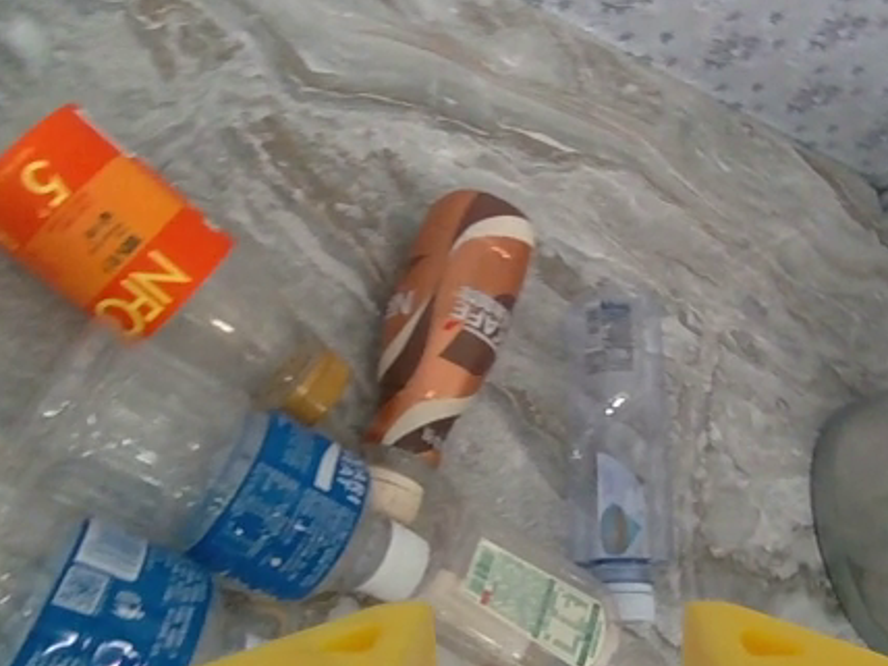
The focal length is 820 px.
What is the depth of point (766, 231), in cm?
67.9
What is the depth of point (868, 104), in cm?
75.8
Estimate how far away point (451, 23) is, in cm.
52.2
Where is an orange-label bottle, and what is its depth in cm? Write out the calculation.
Location: (67, 204)
Opposite edges: (47, 283), (144, 166)
Span in the image = sqrt((144 - 47)^2 + (283 - 166)^2) = 152 px
True span ≈ 5.5 cm
Depth = focal length * true span / span in the image = 820 * 5.5 / 152 = 29.7 cm
